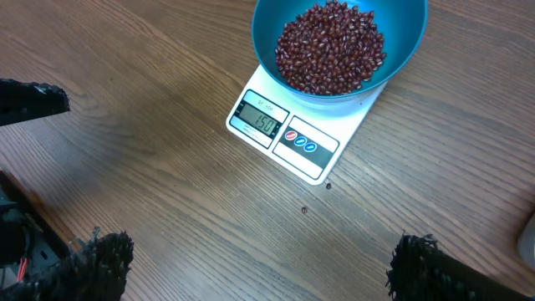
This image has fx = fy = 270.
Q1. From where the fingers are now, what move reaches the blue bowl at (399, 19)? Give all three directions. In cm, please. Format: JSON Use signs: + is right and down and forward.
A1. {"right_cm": 14.1, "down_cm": -7.8, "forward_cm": 24.5}

